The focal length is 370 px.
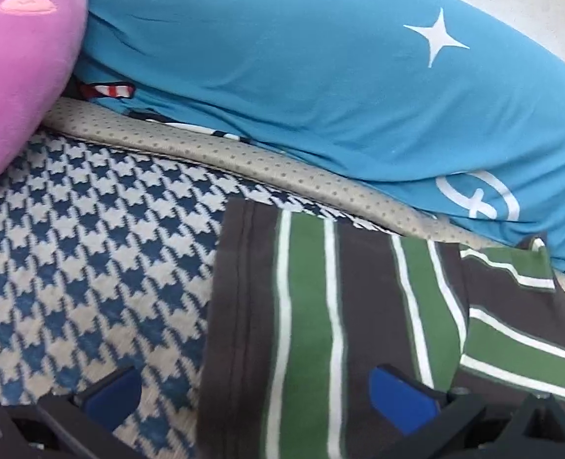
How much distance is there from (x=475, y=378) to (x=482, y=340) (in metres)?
0.025

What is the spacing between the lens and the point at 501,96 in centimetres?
23.2

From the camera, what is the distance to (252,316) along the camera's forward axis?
0.171 m

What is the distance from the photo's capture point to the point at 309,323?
181 millimetres

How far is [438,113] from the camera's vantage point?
25.1 centimetres

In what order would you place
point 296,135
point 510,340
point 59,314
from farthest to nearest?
point 296,135 > point 510,340 > point 59,314

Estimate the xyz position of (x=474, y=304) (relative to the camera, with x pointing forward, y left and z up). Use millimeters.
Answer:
(202, -120, -43)

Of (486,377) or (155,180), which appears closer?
(486,377)

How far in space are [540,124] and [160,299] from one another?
0.981ft

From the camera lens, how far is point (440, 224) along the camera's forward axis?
0.270 m

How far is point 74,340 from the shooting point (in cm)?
15.5

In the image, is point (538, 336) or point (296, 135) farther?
point (296, 135)

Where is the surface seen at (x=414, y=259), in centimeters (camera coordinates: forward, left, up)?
(23.6, -8.9, -1.8)

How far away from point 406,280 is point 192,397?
144 mm

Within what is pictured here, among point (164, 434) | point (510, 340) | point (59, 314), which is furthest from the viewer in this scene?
point (510, 340)

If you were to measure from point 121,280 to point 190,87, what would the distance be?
7.13 inches

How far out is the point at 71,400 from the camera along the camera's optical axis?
83 mm

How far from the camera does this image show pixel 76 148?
0.257 meters

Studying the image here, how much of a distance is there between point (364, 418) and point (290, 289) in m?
0.078

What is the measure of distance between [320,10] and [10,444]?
29.8 centimetres

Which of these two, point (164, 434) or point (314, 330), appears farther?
point (314, 330)

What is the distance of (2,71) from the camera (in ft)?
0.527

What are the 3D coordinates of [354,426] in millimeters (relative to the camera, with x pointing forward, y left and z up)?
(147, -34, -88)
